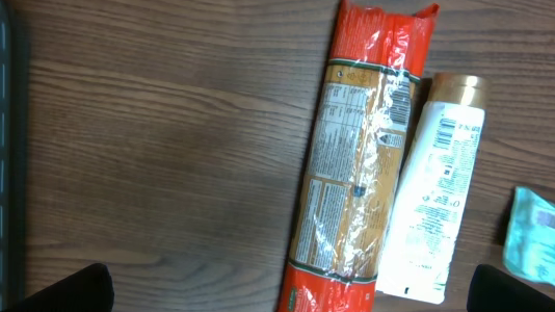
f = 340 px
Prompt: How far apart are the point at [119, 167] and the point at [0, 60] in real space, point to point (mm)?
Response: ~118 millimetres

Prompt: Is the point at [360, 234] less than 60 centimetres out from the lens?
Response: Yep

